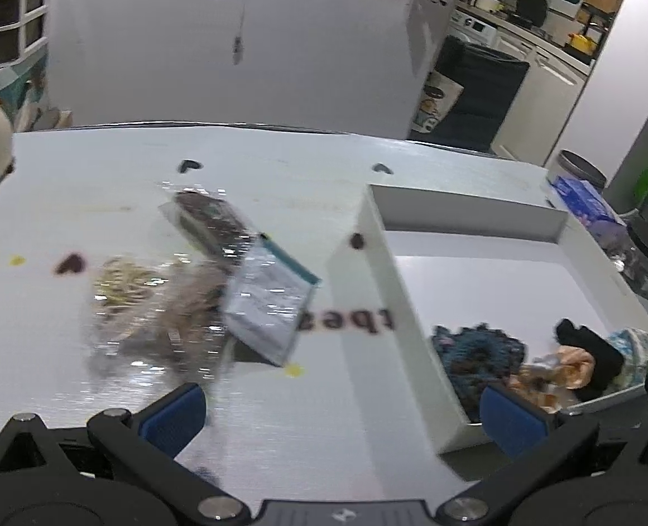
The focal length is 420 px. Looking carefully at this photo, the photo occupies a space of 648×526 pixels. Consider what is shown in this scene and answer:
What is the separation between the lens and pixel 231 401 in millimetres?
282

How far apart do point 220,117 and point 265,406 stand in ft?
3.53

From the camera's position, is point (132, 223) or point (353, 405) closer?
point (353, 405)

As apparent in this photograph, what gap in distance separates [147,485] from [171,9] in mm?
1180

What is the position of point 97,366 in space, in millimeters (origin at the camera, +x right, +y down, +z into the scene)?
(-172, 75, 274)

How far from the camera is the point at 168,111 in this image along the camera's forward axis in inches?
44.06

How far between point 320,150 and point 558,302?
0.38 m

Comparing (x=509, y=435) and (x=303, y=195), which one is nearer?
(x=509, y=435)

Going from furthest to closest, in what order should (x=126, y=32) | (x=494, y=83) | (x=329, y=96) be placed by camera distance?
(x=494, y=83), (x=329, y=96), (x=126, y=32)

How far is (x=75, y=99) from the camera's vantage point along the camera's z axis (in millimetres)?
1001

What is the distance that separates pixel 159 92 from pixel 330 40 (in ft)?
1.68

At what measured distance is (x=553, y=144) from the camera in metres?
1.96

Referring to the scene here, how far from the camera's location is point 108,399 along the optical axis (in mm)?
258

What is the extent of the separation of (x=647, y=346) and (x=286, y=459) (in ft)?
1.29

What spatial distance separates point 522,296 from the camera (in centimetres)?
43.4

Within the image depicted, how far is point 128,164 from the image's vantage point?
1.523 ft

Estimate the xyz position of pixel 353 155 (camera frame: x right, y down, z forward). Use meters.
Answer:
(0.041, -0.154, 0.582)

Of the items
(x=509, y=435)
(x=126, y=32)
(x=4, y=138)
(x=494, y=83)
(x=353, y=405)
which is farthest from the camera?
(x=494, y=83)

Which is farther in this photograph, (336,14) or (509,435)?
(336,14)

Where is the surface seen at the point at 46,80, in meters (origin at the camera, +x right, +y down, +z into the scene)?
(-0.806, -0.543, 0.923)

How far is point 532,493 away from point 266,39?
3.957 feet

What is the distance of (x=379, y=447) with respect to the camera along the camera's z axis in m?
0.28

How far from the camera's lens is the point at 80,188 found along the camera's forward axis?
416mm
